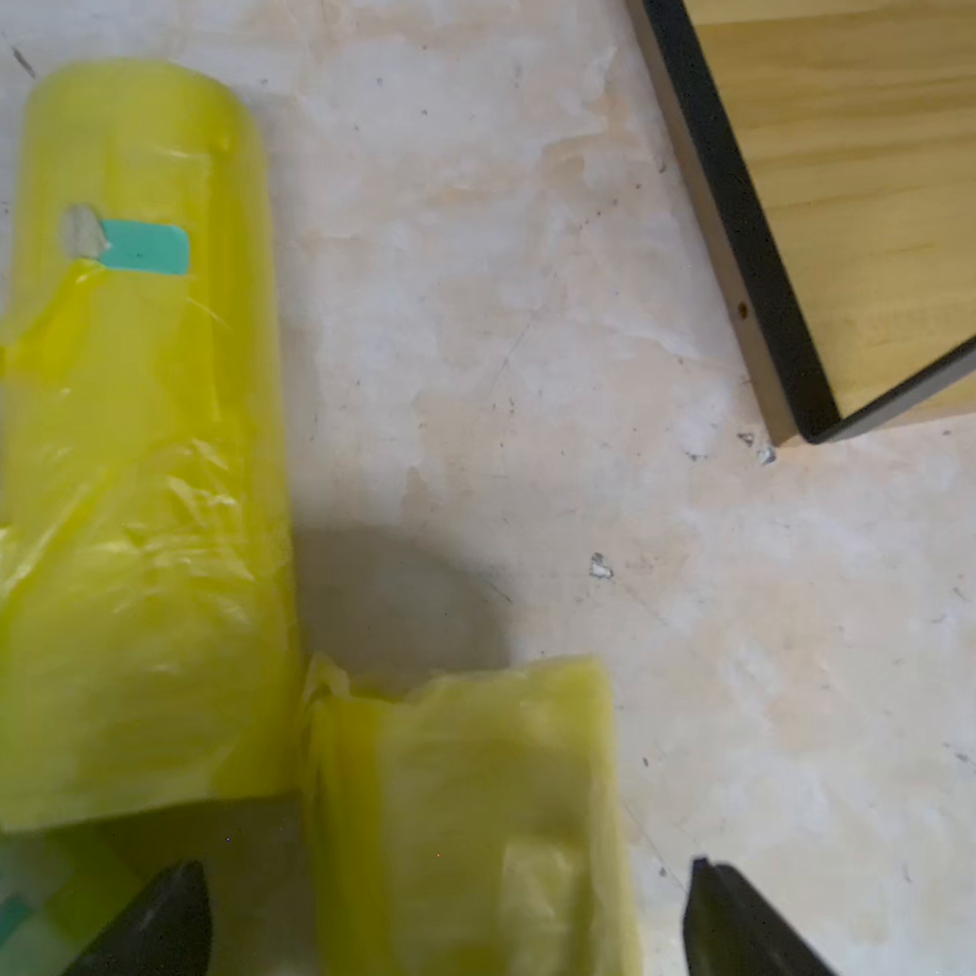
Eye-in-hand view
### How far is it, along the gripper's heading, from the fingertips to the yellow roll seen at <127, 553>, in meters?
0.032m

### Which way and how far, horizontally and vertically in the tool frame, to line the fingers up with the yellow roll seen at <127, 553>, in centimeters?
left 5.3cm; up 3.5cm

